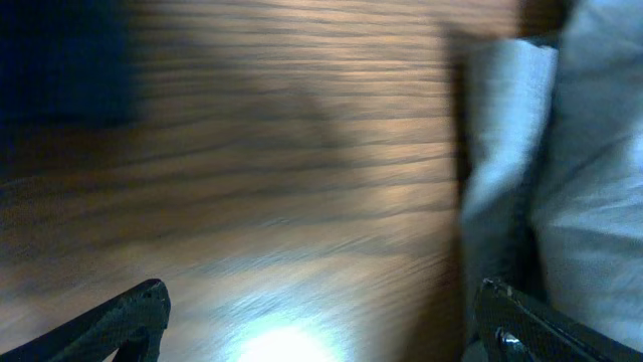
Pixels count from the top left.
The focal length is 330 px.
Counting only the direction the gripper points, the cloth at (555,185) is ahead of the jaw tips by 0.072 m.
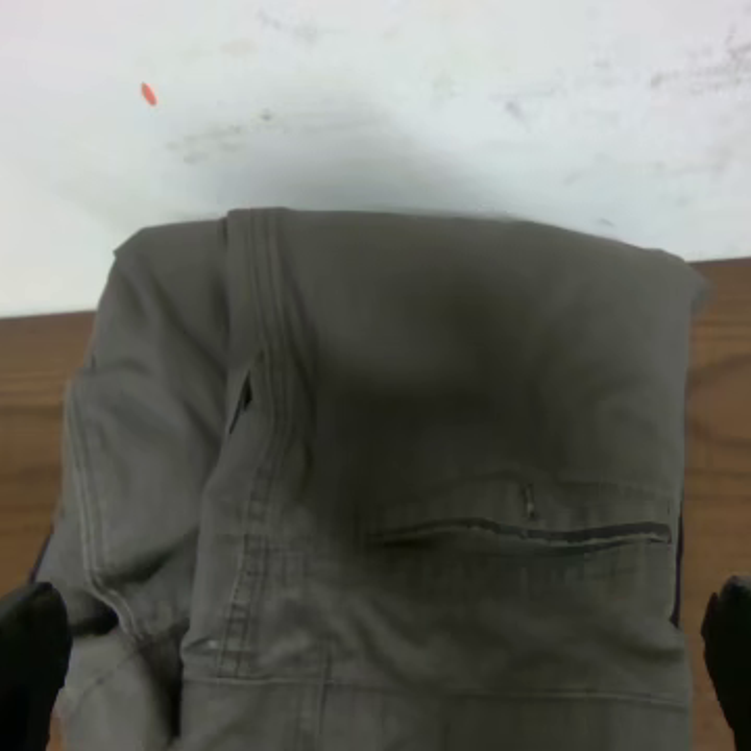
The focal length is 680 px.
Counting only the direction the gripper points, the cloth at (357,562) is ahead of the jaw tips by 0.147 m.
